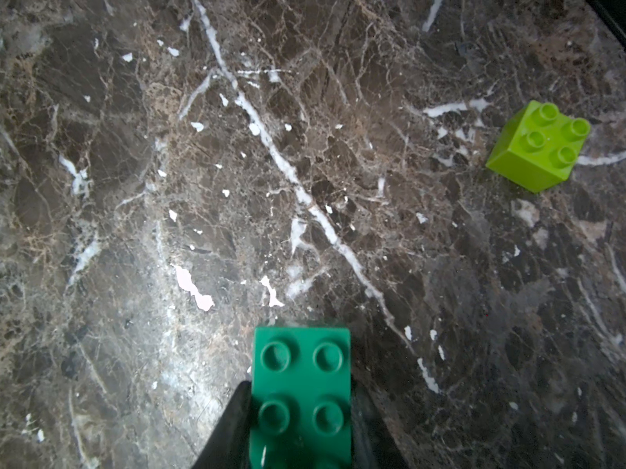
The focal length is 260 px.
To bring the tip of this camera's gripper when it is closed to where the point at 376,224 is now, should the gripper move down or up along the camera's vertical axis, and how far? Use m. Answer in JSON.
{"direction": "up", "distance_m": 0.058}

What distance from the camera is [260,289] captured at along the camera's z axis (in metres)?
0.145

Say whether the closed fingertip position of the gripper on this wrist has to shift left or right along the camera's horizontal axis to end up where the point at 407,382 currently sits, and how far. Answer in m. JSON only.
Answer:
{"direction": "right", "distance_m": 0.054}

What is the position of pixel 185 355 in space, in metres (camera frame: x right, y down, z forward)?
(-0.070, 0.062, 0.138)

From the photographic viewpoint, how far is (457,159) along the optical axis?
0.532 ft

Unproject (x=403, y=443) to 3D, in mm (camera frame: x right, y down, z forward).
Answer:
(46, 99, 134)

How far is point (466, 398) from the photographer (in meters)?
0.139

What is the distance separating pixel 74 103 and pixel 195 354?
16.8 cm

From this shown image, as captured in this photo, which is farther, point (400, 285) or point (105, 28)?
point (105, 28)

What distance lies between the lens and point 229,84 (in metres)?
0.168

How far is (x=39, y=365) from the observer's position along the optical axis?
135mm

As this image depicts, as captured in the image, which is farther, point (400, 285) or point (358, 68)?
point (358, 68)

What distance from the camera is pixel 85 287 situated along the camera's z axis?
0.143 metres

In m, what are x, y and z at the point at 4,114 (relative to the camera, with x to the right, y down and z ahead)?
(-0.201, -0.073, 0.160)

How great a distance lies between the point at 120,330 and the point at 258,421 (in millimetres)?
111

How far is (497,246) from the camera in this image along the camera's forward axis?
0.504 feet

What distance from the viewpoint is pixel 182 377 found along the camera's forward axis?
0.136 metres

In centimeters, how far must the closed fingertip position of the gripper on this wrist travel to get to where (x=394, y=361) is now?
6.8

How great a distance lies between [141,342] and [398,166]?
0.174 meters

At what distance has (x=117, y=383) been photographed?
13.4 centimetres

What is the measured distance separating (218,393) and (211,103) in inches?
6.29

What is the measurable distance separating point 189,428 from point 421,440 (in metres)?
0.120

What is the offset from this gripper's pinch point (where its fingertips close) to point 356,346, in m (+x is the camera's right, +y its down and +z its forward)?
(0.028, 0.003, 0.048)

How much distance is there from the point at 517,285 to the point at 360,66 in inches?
5.96

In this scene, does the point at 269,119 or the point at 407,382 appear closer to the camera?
the point at 407,382
